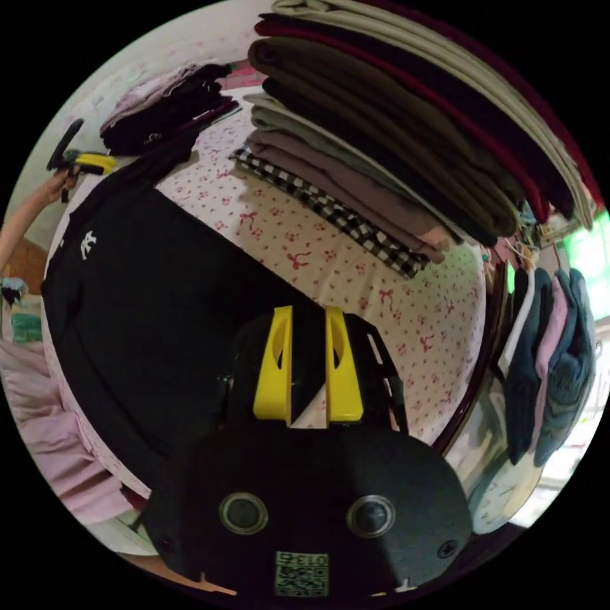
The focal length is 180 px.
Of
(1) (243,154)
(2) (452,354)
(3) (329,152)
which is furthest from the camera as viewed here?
(2) (452,354)

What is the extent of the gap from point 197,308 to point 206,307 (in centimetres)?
1.6

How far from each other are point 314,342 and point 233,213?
26.1 cm

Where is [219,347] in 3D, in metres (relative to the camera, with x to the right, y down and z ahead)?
(-0.126, 0.055, 0.236)

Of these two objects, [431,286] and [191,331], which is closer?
[191,331]

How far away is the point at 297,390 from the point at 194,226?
1.053 feet

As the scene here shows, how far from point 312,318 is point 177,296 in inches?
8.54

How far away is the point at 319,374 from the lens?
25.1 cm

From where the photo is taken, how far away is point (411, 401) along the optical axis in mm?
265

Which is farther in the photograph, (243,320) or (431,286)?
(431,286)

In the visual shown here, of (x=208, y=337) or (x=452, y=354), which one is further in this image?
(x=452, y=354)

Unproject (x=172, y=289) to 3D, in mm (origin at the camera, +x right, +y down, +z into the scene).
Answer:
(-215, -32, 238)

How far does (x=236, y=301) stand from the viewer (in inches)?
9.82

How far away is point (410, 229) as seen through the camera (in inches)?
8.50

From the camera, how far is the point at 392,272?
0.294 m

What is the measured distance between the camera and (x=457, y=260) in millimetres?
327

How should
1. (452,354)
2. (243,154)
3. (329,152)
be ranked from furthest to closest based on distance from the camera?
(452,354)
(243,154)
(329,152)

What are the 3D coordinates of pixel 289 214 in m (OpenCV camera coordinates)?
(-0.030, -0.166, 0.285)

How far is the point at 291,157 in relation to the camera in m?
0.223

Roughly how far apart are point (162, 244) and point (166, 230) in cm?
3.1

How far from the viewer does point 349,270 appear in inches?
11.14

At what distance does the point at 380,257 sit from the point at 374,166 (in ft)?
0.494

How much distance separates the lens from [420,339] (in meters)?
0.283
